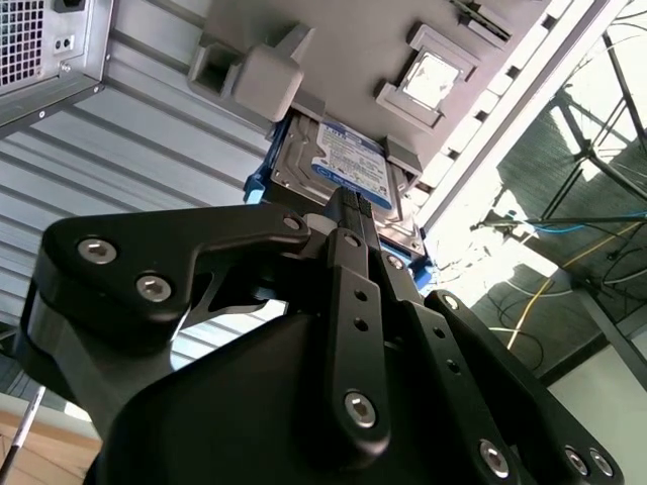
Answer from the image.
Query: I'd like the distance from the camera to the disk near 349,161. (in centimeters) Write numbers in words.
Result: Twenty-eight centimetres.
Query: I wonder if the spot at pixel 627,200 is further away from the camera than the spot at pixel 363,97. Yes or no?
Result: Yes.
Query: What distance separates the spot at pixel 368,168 from the camera? (in centimeters) Write numbers in words.
Result: Twenty-nine centimetres.
Query: From where this photo was taken, how far away is the grey fixture near 334,41? (in centimeters) Write numbers in words.
Result: Thirty-one centimetres.
Query: Work out how far the spot at pixel 248,224 is from the camera's viewpoint. (in centimeters) Write numbers in words.
Result: Ten centimetres.
Query: Depth reading at the spot at pixel 206,197? (in centimeters) Write numbers in words.
Result: Forty centimetres.
Query: What distance separates the spot at pixel 535,57 from the camera? (in centimeters) Write numbers in words.
Result: Thirty-one centimetres.
Query: Find the depth of the spot at pixel 555,314. (in centimeters) Write numbers in words.
Result: One hundred fifty-two centimetres.
